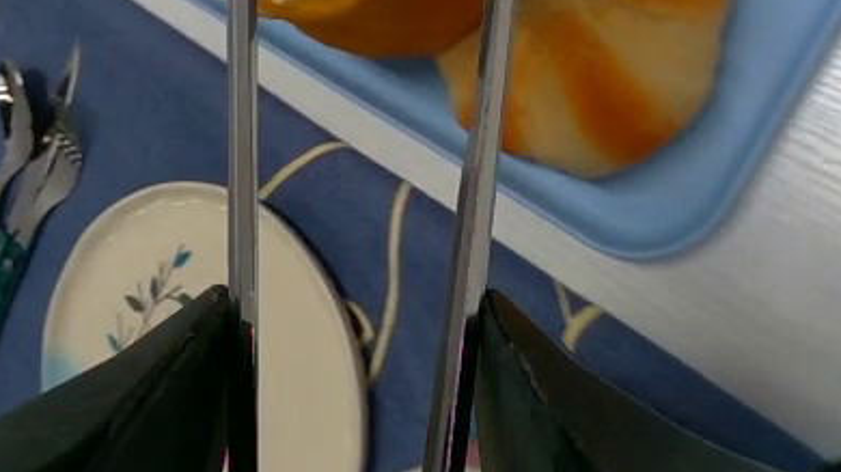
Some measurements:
How far is the bread located at column 619, row 35 from me, looking through this camera?
25.3 centimeters.
Determine whether the glazed round plate located at column 149, row 253 is within 60 centimeters of the end-effector fingertips.
Yes.
The gripper must shift which way to line up with the bread located at column 619, row 35, left or right?
Right.
